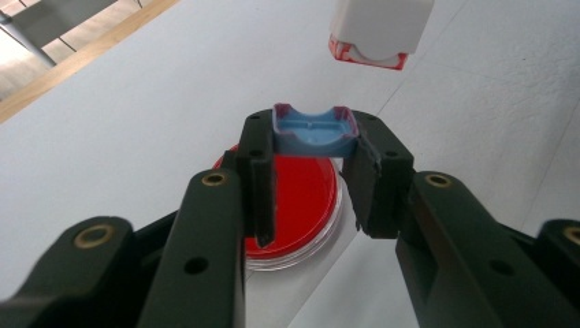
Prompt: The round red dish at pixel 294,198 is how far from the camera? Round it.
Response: 16 centimetres or so.

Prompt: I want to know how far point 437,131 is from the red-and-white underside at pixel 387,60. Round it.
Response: It's about 10 centimetres.

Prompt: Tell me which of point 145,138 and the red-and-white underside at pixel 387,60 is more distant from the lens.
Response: Looks like point 145,138.

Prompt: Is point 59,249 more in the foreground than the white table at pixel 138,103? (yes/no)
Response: yes

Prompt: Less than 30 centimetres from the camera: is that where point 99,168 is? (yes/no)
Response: yes

